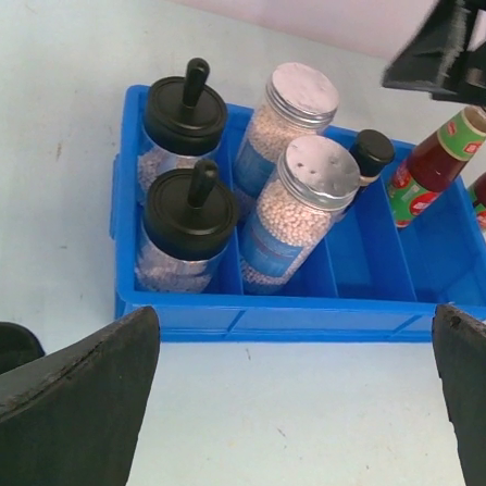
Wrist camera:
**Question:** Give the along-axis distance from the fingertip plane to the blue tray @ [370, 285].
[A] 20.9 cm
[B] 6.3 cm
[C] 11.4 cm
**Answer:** [A] 20.9 cm

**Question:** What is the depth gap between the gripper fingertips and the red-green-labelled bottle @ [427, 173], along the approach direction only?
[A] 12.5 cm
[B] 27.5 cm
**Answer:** [B] 27.5 cm

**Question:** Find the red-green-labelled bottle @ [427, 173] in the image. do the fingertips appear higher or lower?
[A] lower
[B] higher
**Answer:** [A] lower

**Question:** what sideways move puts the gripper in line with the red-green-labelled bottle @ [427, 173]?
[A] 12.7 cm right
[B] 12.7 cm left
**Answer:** [A] 12.7 cm right

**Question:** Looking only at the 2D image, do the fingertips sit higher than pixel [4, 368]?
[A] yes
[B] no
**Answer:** [A] yes

